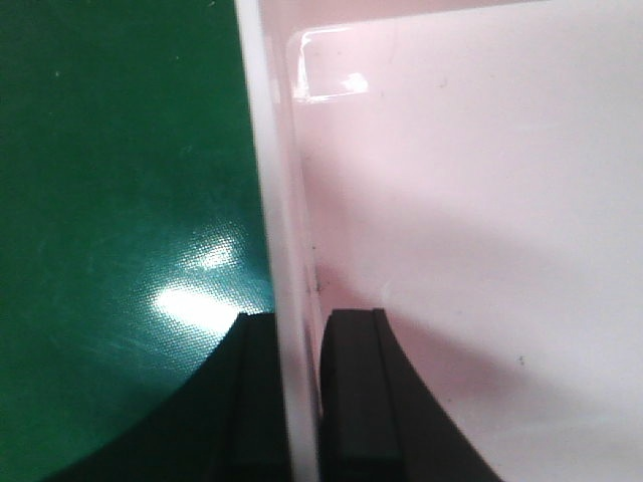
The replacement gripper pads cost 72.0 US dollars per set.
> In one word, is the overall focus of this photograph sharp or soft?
Soft
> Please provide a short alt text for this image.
A close view of a pale pink surface with a raised rim beside a shiny dark green surface, with dark gripper jaws at the bottom.
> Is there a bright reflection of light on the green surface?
Yes, there is.
> What distance is the spot at pixel (x=534, y=119) from the camera at? Report lengths in mm. Format: JSON
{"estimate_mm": 182}
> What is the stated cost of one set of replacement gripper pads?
72.0 US dollars
